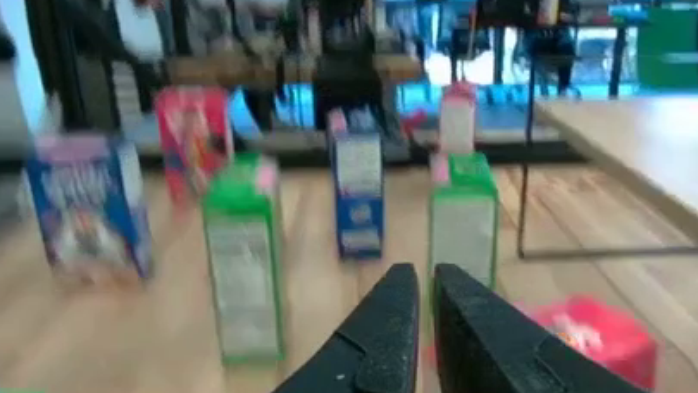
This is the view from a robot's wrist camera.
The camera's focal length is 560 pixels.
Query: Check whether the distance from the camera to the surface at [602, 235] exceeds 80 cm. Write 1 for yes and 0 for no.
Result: 0
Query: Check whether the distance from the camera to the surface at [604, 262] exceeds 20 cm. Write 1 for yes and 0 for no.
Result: 1
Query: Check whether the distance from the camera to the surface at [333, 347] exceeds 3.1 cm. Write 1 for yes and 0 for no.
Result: 1
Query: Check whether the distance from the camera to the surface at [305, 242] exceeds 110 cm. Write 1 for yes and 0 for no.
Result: 0
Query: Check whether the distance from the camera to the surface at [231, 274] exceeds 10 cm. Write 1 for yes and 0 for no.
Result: 1
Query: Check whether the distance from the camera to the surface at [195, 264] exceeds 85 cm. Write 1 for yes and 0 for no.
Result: 0
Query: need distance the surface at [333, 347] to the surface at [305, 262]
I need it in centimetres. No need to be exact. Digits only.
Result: 38
